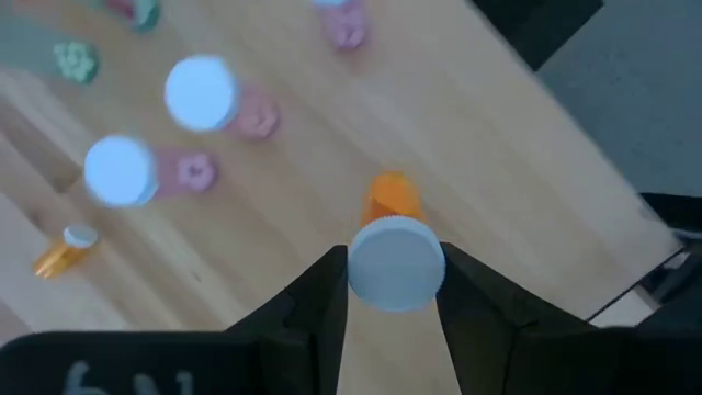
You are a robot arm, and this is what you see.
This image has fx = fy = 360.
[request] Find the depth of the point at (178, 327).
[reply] 36.7cm
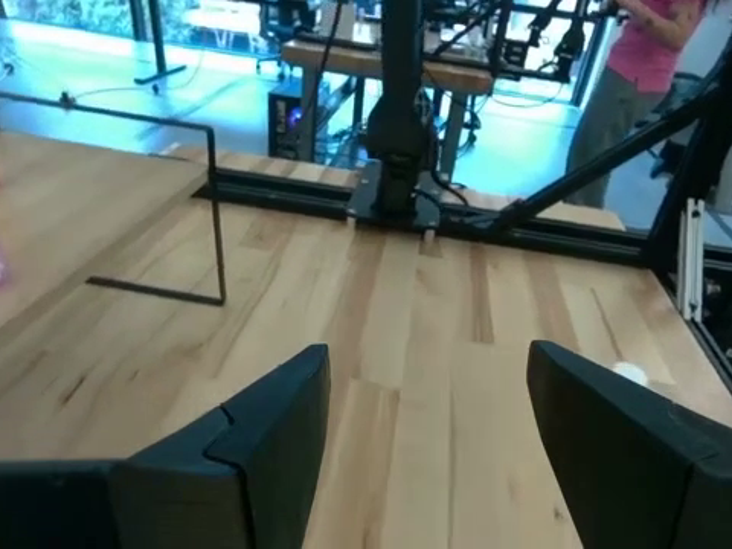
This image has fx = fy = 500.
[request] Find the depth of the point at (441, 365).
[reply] 46.2cm
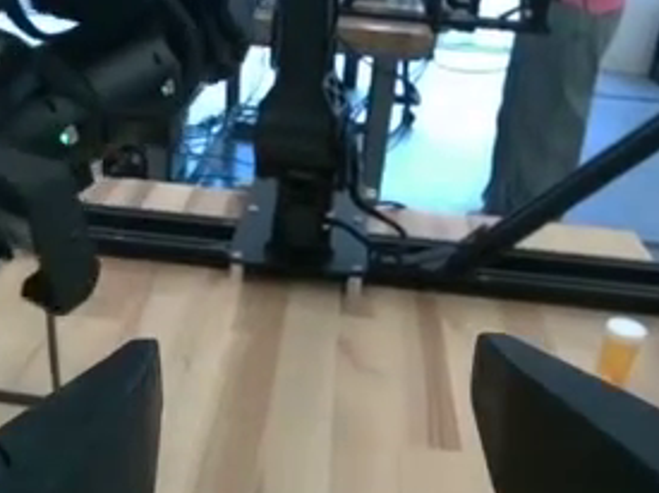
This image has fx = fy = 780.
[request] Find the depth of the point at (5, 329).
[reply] 59.3cm
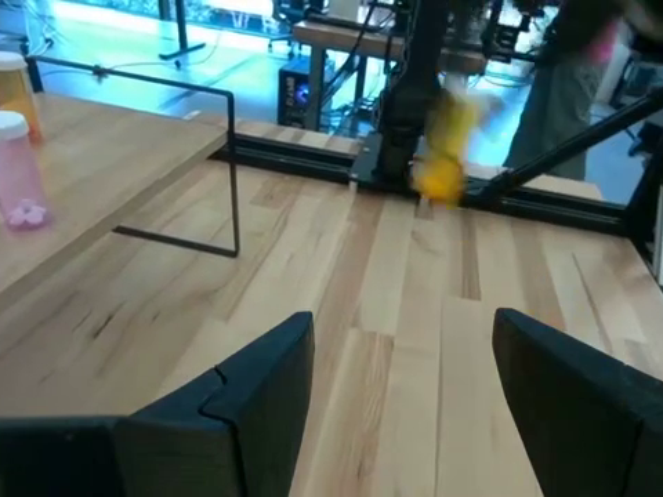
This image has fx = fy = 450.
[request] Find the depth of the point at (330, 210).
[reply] 61.6cm
